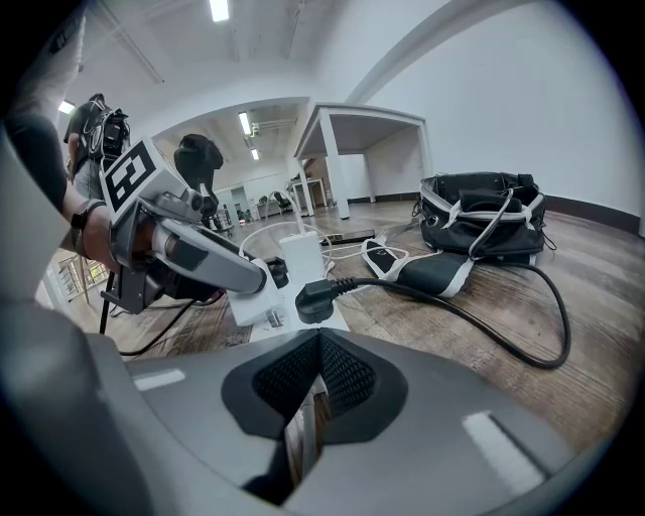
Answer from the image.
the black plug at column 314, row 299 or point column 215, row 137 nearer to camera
The black plug at column 314, row 299.
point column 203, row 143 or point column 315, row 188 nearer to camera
Point column 203, row 143.
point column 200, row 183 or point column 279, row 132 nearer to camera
Point column 200, row 183.
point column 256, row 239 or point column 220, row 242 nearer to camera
Point column 220, row 242.
